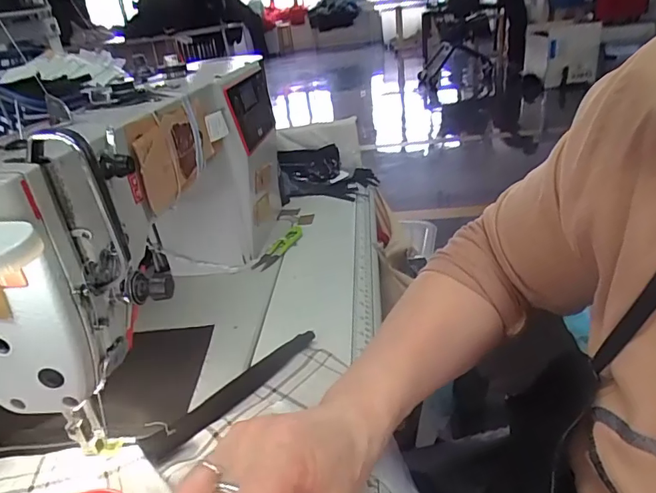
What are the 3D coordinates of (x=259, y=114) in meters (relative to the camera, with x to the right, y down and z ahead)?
(-0.085, -0.164, 0.601)

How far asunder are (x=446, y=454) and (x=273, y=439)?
40.3 centimetres

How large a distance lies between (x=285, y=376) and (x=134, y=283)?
15.5 cm

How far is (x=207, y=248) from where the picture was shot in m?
0.565

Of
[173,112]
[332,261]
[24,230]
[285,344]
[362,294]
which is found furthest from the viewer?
[332,261]

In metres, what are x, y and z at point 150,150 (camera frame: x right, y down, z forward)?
(-0.131, -0.070, 0.357)

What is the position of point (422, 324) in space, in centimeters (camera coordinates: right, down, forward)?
(6.6, 5.5, 33.9)

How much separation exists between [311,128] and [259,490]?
2.384ft

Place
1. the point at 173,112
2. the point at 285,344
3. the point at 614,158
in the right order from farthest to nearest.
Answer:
the point at 285,344 > the point at 173,112 > the point at 614,158

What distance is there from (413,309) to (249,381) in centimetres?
15.7

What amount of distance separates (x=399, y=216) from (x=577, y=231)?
7.641 feet

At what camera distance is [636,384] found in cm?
23.2

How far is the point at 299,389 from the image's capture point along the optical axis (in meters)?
0.402

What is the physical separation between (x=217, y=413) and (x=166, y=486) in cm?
7.3

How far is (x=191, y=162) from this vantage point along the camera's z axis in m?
0.427

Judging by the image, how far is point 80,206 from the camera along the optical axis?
0.284m

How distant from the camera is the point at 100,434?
353mm

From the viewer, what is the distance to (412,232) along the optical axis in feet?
4.821

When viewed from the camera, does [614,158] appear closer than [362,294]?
Yes

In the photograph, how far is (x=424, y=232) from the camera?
147.4 centimetres

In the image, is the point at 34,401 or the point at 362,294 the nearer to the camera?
the point at 34,401

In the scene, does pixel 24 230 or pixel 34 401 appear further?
pixel 34 401

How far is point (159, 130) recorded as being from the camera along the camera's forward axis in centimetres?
37.7
